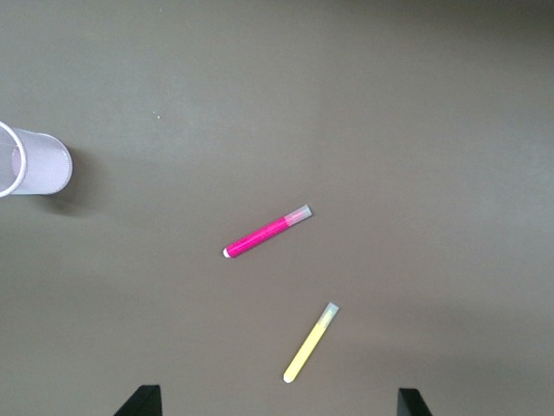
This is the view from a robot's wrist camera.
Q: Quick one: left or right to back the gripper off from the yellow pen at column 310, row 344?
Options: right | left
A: left
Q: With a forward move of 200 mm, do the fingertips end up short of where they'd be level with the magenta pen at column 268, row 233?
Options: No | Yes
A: Yes
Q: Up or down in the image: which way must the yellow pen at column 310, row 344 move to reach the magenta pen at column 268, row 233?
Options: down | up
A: up
